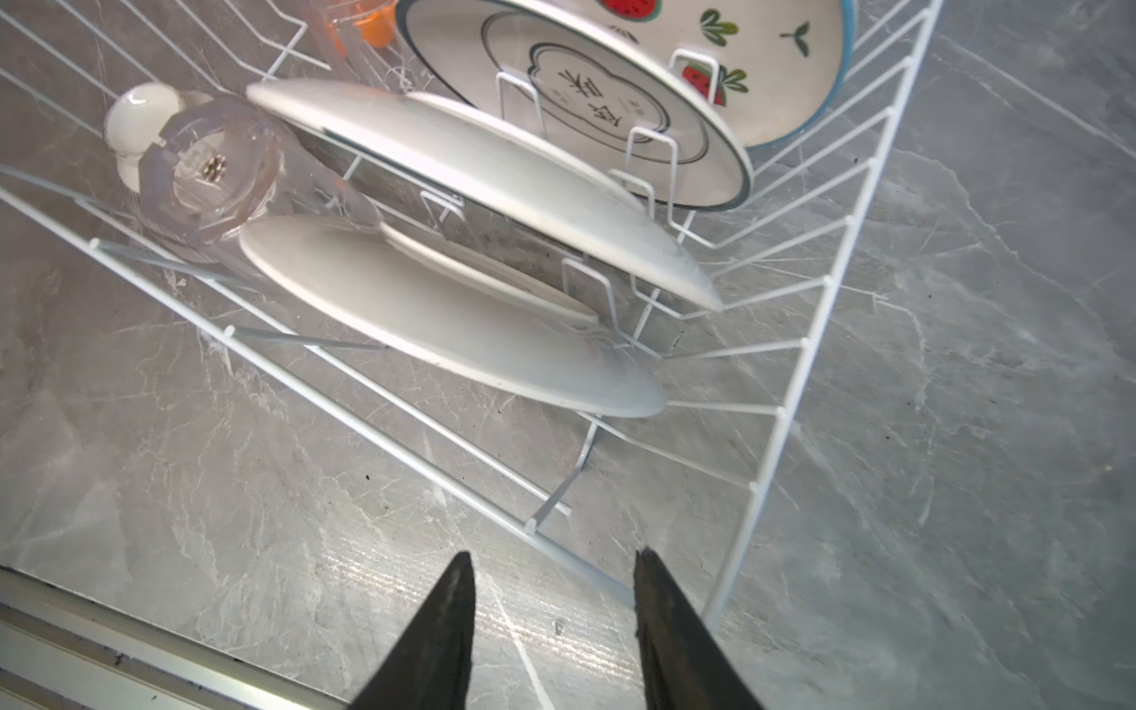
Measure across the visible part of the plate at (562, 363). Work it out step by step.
Physical span: about 14.6 cm
Edges: (241, 229), (663, 407)
Span in the image = sqrt((663 - 241)^2 + (407 - 229)^2) = 458 px
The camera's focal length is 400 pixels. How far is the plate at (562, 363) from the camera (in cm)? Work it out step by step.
Depth = focal length * physical span / span in the image = 400 * 14.6 / 458 = 12.8 cm
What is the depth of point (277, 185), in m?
0.19
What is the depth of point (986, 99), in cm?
28.4
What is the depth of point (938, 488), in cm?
22.8
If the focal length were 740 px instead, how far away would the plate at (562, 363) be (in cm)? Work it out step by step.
Depth = focal length * physical span / span in the image = 740 * 14.6 / 458 = 23.6 cm
